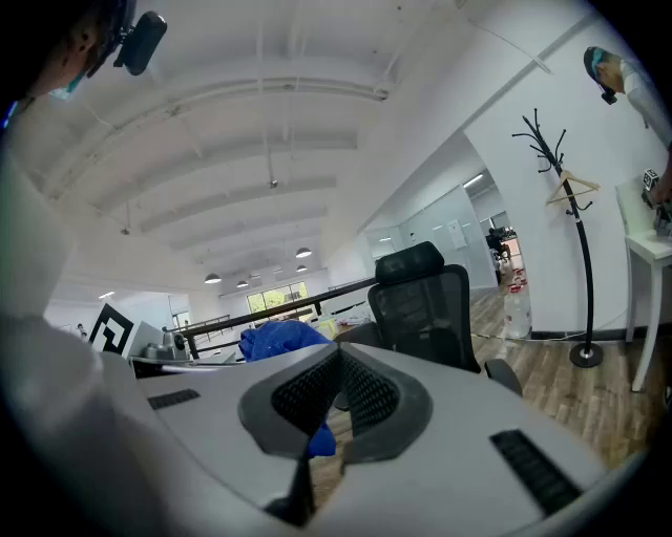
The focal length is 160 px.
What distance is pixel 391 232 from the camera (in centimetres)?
492.8

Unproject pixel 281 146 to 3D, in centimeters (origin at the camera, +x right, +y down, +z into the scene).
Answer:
(-104.1, -215.1, 232.9)

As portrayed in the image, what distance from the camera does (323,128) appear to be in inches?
88.20

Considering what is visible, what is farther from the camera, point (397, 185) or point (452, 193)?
point (452, 193)

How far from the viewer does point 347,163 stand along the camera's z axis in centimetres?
323.4

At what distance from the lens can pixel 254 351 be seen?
12.8 centimetres

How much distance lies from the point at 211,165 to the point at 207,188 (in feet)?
3.041

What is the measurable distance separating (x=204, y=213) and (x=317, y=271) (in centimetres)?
440.8

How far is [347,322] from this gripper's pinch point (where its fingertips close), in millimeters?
1189

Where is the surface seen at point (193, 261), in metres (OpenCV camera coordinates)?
(-5.240, -0.200, 4.490)

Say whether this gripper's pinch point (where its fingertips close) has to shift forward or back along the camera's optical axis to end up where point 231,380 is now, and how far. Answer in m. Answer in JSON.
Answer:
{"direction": "back", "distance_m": 0.058}

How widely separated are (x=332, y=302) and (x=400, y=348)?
1060 millimetres

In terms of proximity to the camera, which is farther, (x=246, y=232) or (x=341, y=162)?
(x=246, y=232)

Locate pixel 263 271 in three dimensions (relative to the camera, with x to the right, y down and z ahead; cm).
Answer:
(-321.0, 16.0, 619.7)

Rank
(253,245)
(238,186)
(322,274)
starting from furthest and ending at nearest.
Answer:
(322,274) > (253,245) > (238,186)

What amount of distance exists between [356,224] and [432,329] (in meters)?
3.277

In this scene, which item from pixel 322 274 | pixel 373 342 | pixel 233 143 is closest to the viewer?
pixel 373 342

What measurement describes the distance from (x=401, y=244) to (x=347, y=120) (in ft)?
12.385

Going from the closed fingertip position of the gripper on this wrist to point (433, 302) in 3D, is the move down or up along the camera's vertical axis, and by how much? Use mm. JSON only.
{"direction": "down", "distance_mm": 120}

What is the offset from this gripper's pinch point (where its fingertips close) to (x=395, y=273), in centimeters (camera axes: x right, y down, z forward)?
(29.6, -2.1, 70.9)

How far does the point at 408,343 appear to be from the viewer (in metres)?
0.730

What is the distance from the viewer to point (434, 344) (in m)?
0.661

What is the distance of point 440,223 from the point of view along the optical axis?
355.4 cm

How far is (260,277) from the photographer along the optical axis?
6.076m

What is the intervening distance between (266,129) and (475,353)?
401.0cm

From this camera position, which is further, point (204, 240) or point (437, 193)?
point (204, 240)

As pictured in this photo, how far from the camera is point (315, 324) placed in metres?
0.982
